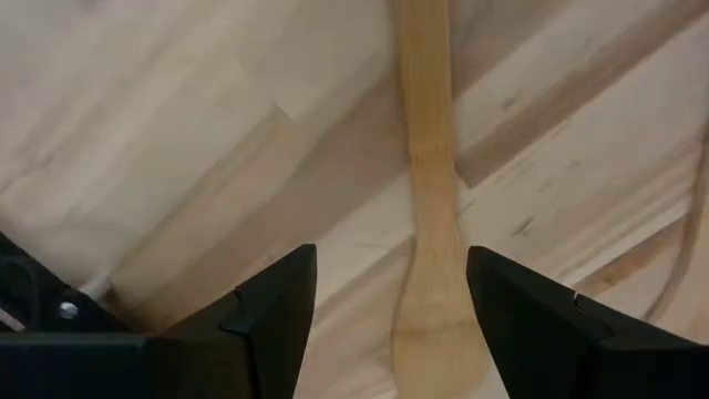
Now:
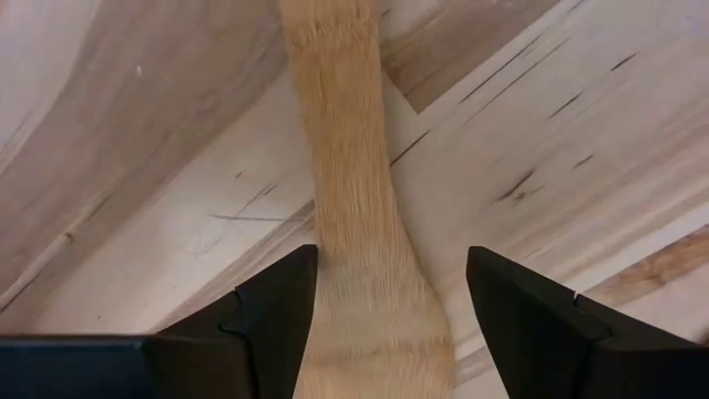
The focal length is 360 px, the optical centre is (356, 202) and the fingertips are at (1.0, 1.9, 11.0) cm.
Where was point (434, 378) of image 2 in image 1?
[477, 347]
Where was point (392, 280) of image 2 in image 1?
[457, 282]
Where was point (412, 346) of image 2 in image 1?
[466, 325]
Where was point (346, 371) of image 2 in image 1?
[425, 342]
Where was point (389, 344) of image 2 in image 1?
[451, 323]
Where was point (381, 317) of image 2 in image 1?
[449, 305]
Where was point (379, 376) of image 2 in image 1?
[444, 346]
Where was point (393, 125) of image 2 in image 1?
[457, 196]
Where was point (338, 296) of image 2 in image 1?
[425, 291]
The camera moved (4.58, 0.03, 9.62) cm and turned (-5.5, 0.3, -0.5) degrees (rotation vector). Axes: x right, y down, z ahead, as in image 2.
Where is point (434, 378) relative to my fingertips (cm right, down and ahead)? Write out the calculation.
In image 1: (477, 347)
Lens distortion: small
Without the rotation = (477, 347) rotated by (5.5, -0.3, 0.5) degrees = (470, 309)
Parallax in y = 309 - 378 = -69 px
Pixels from centre = 309 - 202 = 107 px
Depth = (focal length * move down - pixels from centre * move ahead) / parallax = (360 * 0.03 - 107 * 9.62) / (-69) = (10.8 - 1029.34) / (-69) = -1018.54 / (-69) = 14.8 cm
Right of the camera = (x - centre x) * depth / focal length = (434 - 356) * 14.8 / 360 = 3.2 cm
Down from the camera = (y - centre y) * depth / focal length = (378 - 202) * 14.8 / 360 = 7.2 cm
From the fingertips = (right, down, depth) - fingertips = (3.2, 7.2, 14.8) - (1.0, 1.9, 11.0) = (2.2, 5.3, 3.8) cm
Between the fingers? no
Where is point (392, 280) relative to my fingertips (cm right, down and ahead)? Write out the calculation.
In image 1: (457, 282)
Lens distortion: small
Without the rotation = (457, 282) rotated by (5.5, -0.3, 0.5) degrees = (453, 247)
Parallax in x = 453 - 392 = 61 px
Pixels from centre = 453 - 356 = 97 px
Depth = (focal length * move right - pixels from centre * move ahead) / parallax = (360 * 4.58 - 97 * 9.62) / 61 = (1648.8 - 933.14) / 61 = 715.66 / 61 = 11.7 cm
Right of the camera = (x - centre x) * depth / focal length = (392 - 356) * 11.7 / 360 = 1.2 cm
Down from the camera = (y - centre y) * depth / focal length = (280 - 202) * 11.7 / 360 = 2.5 cm
From the fingertips = (right, down, depth) - fingertips = (1.2, 2.5, 11.7) - (1.0, 1.9, 11.0) = (0.2, 0.6, 0.7) cm
Between the fingers? maybe
